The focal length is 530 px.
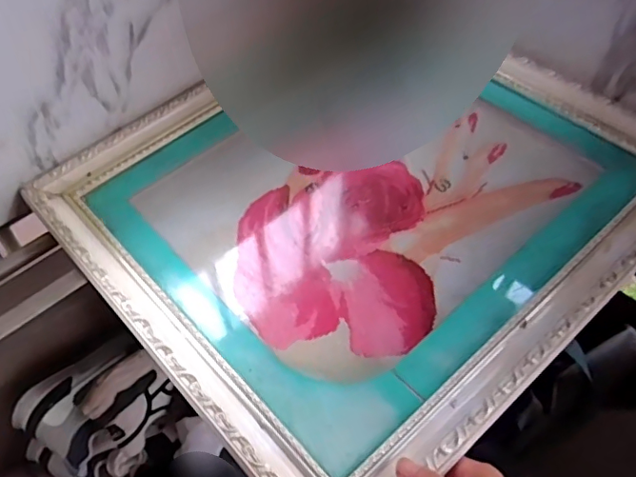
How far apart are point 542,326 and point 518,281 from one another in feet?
0.177

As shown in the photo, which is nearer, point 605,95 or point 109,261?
point 109,261

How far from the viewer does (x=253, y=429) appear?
39.3cm

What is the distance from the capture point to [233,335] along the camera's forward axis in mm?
457

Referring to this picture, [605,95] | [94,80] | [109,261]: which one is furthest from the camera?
[605,95]

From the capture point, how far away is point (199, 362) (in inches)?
16.67

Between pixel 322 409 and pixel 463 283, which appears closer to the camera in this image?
pixel 322 409

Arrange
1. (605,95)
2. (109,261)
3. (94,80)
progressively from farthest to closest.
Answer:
(605,95)
(94,80)
(109,261)

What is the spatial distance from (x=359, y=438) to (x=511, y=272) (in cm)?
21.3

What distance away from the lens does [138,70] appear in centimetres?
56.8

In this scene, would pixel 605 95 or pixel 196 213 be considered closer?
pixel 196 213

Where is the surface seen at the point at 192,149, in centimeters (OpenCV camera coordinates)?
(-14.3, -9.9, 60.1)

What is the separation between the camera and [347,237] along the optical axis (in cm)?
53.1

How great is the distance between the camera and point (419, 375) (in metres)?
0.437

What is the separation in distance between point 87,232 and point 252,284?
0.560 feet

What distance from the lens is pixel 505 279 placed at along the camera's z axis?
1.634 feet

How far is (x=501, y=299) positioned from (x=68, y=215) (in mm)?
416

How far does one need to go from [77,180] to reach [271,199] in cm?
20.7

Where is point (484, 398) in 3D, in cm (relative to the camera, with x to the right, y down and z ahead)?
(12.4, 12.2, 41.0)

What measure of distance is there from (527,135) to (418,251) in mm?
200

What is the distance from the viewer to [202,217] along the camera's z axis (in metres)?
0.566

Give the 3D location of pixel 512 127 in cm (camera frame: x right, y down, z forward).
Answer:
(21.1, -12.0, 62.3)

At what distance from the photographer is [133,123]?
0.594 meters
